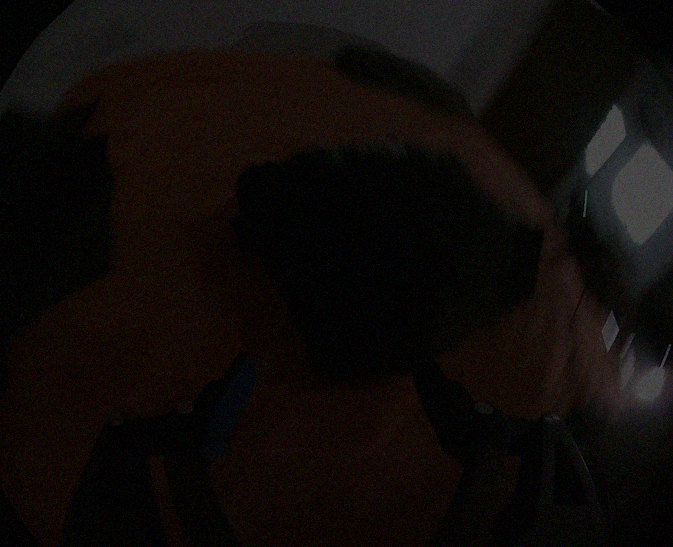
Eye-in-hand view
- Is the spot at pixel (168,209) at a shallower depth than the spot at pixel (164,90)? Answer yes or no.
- Yes.
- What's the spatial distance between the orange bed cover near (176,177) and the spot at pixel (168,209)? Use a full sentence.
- The estimated distance from the spot at pixel (168,209) to the orange bed cover near (176,177) is 4.5 centimeters.
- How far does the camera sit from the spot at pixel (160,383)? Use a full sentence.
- The camera sees the spot at pixel (160,383) at a depth of 15.4 centimeters.
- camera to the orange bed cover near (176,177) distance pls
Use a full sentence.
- The range from the camera to the orange bed cover near (176,177) is 22.9 centimeters.
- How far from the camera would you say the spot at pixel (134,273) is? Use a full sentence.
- The camera's distance to the spot at pixel (134,273) comes out to 18.3 centimeters.
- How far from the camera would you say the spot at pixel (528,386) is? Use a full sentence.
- The spot at pixel (528,386) appears at a camera distance of 25.8 centimeters.
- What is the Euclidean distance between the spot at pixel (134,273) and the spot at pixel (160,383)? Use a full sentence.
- Measured in 3D, the distance from the spot at pixel (134,273) to the spot at pixel (160,383) is 10.1 centimeters.
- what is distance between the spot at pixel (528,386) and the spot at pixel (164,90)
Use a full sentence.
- The vector from the spot at pixel (528,386) to the spot at pixel (164,90) has a length of 76.8 centimeters.
